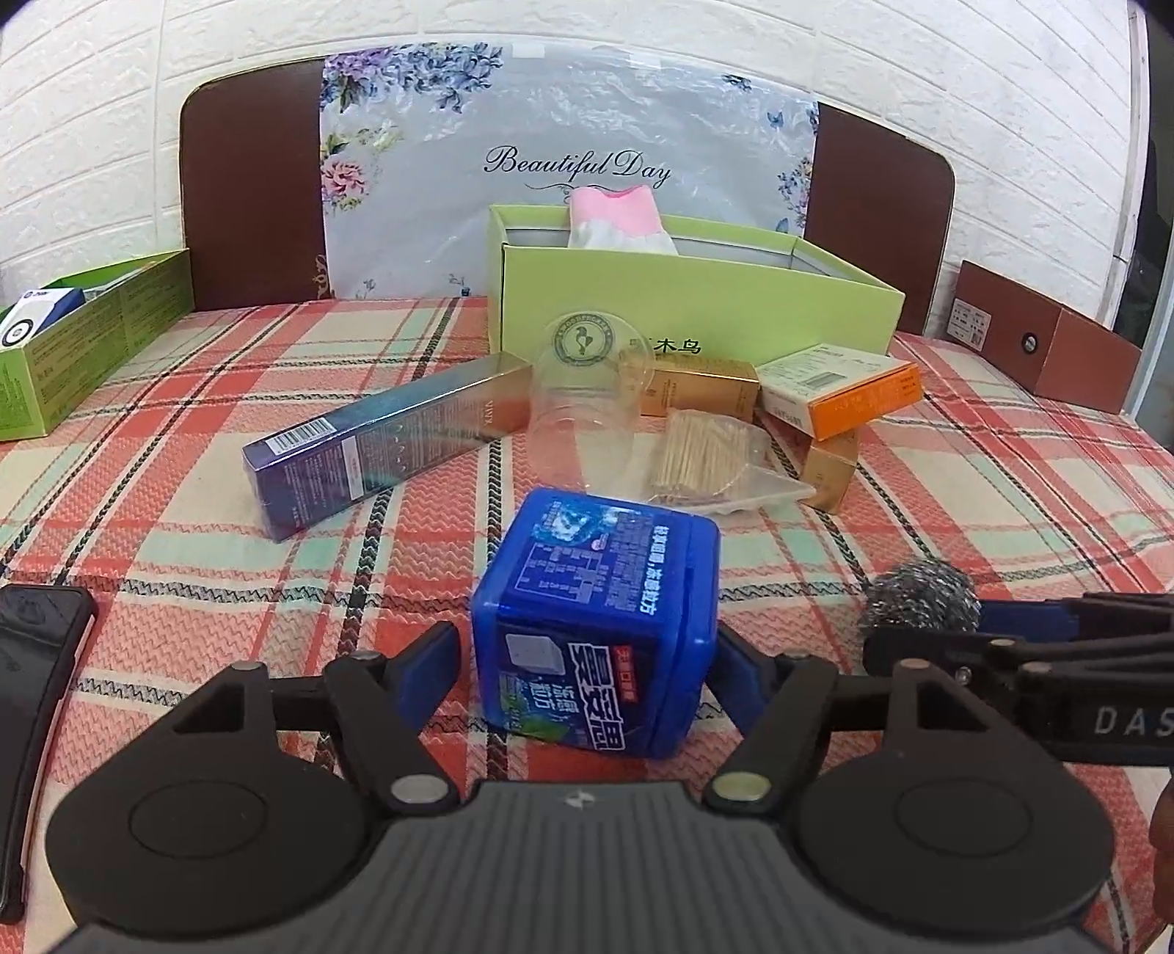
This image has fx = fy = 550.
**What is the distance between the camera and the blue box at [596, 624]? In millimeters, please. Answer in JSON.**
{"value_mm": 110}

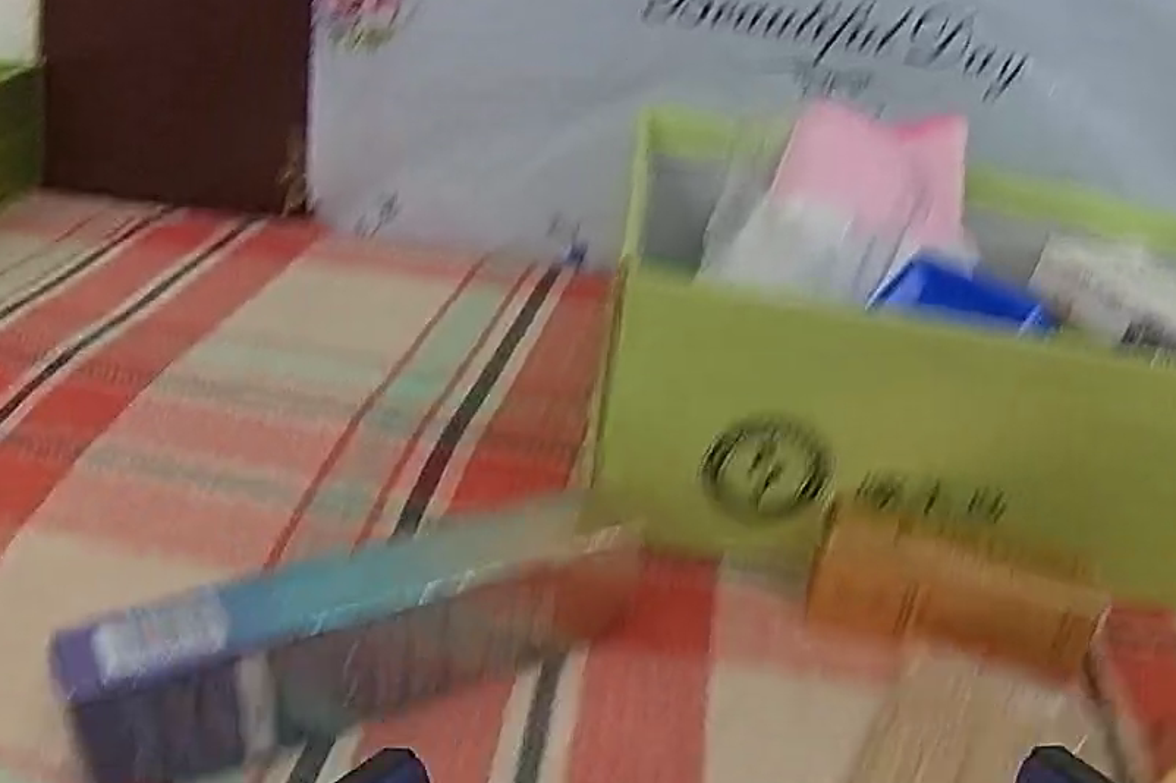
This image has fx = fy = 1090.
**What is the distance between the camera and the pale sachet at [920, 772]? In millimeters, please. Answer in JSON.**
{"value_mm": 259}

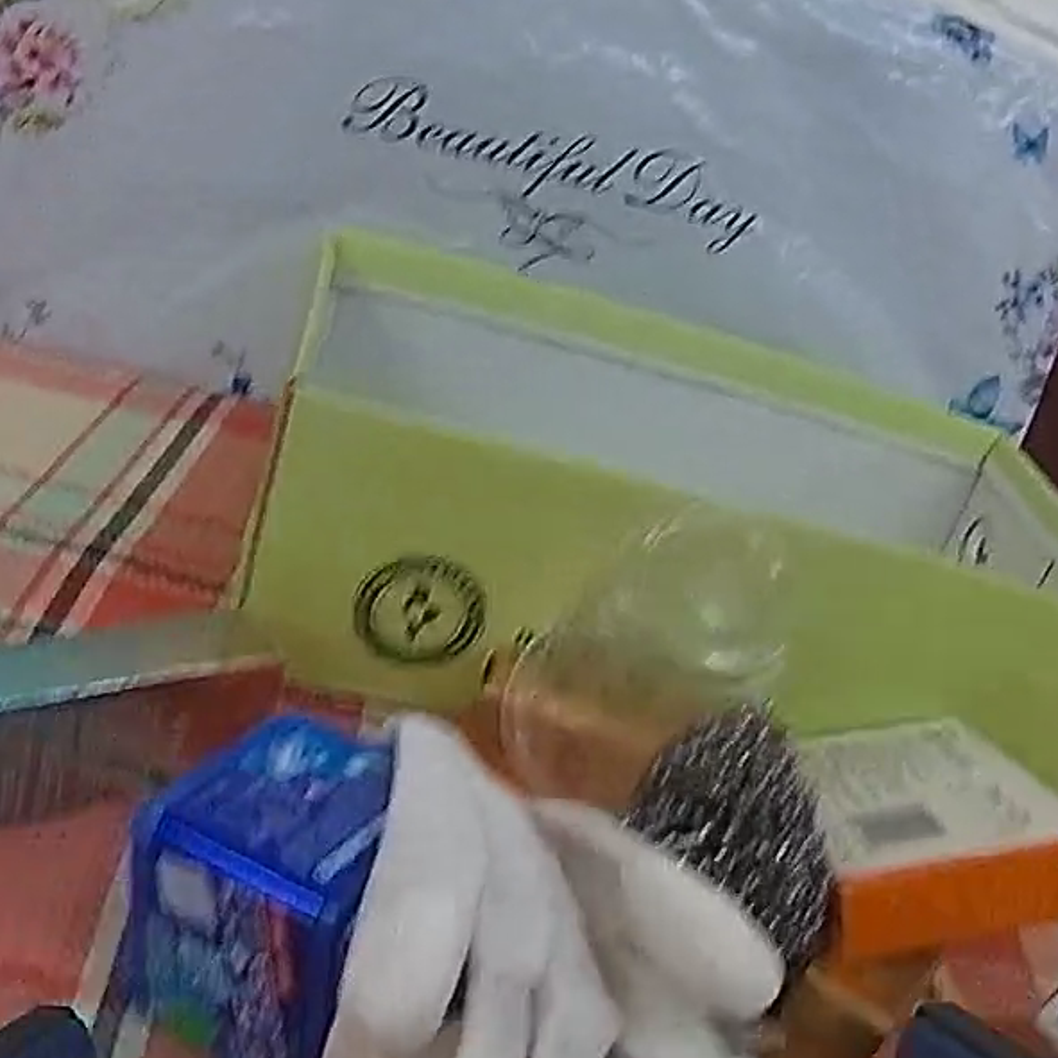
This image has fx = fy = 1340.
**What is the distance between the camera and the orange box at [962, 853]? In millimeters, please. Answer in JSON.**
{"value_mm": 280}

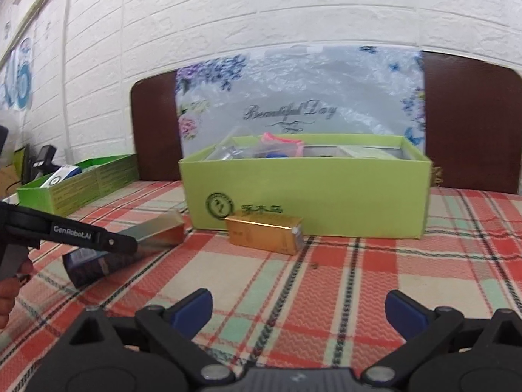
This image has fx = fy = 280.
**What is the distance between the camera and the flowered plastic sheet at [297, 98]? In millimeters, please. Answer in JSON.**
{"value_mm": 454}

